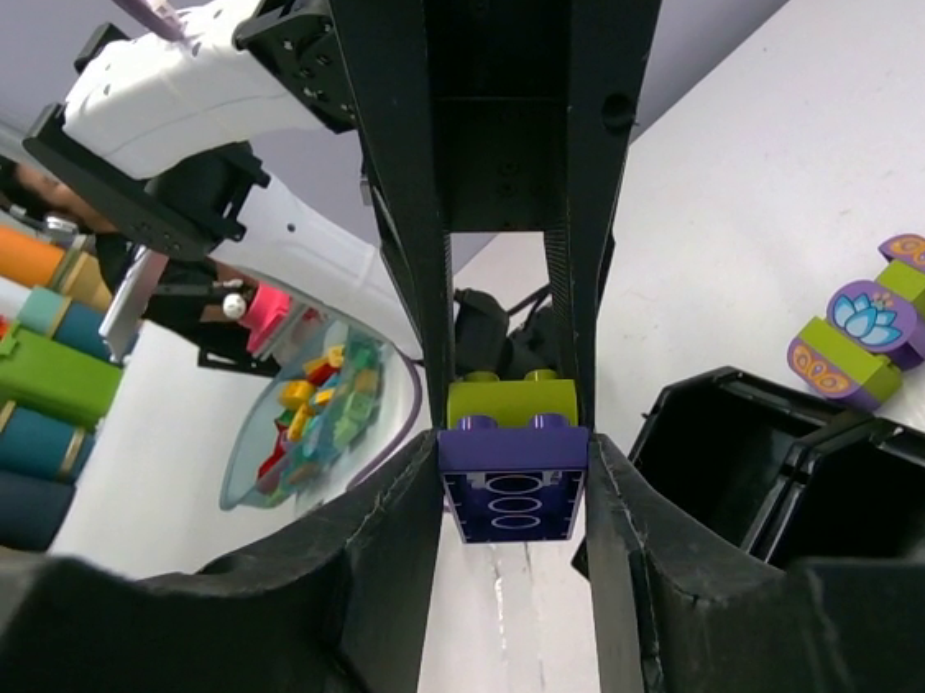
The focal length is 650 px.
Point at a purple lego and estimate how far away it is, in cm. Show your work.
Location: (871, 316)
Edges: (867, 348), (899, 296)
Apparent span = sqrt((899 - 867)^2 + (348 - 296)^2) = 61 px
Real span: about 3.8 cm
Distance = focal length * real span / apparent span = 650 * 3.8 / 61 = 40.5 cm
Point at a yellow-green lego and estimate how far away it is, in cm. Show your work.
Location: (510, 403)
Edges: (449, 401), (575, 397)
Apparent span = sqrt((575 - 449)^2 + (401 - 397)^2) = 126 px
Real span: about 3.1 cm
Distance = focal length * real span / apparent span = 650 * 3.1 / 126 = 16.0 cm
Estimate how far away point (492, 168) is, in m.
0.158
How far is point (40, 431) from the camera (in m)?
2.070
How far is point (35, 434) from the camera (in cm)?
205.7
